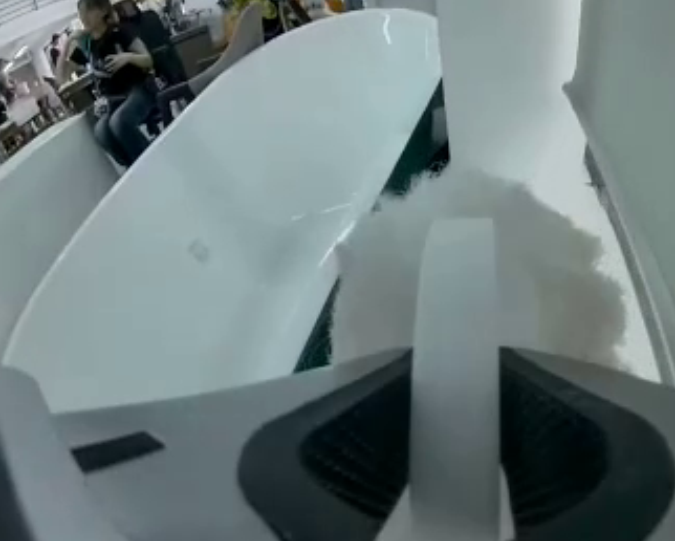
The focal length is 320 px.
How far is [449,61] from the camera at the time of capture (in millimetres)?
307

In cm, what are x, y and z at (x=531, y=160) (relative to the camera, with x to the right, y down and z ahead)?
(26.1, -14.6, 35.7)

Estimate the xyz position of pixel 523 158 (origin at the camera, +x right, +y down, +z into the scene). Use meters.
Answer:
(0.249, -0.149, 0.360)

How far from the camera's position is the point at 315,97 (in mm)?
821

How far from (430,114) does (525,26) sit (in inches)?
11.15

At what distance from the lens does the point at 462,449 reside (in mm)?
90

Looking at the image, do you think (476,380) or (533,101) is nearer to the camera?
(476,380)

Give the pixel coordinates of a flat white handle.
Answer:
(460,284)

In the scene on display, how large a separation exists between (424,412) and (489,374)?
2.4cm

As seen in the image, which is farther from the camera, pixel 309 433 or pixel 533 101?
pixel 533 101

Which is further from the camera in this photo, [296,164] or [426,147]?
[296,164]

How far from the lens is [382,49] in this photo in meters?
0.727

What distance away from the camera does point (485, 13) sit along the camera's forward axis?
23.9 centimetres

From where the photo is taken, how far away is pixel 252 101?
0.831 metres

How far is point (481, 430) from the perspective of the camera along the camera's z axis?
0.293ft

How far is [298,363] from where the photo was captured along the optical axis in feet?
1.005

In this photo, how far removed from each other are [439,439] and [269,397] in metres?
0.051

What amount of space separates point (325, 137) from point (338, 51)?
25.5cm
